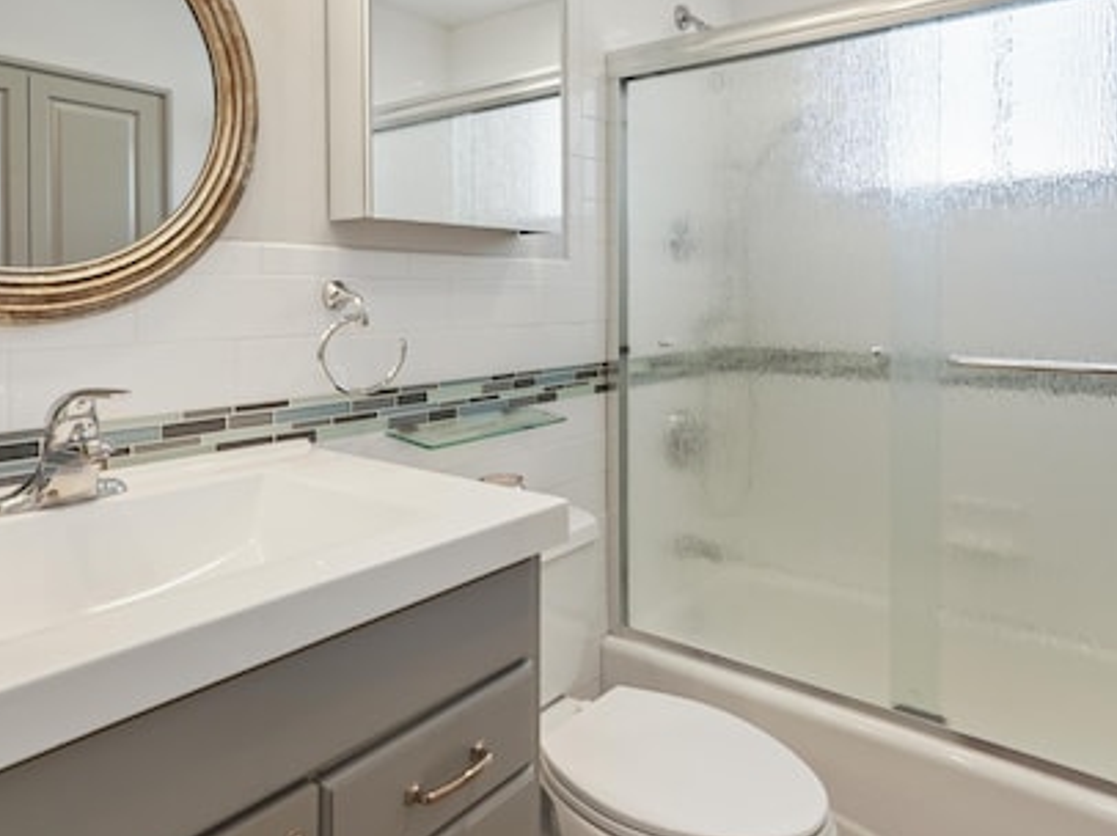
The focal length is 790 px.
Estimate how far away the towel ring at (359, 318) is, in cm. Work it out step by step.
Opposite edges: (341, 279), (341, 395)
Physical span ~ 19.3 cm
Span in pixels = 395 - 279 = 116 px
Depth = focal length * physical span / span in pixels = 790 * 19.3 / 116 = 131.4 cm
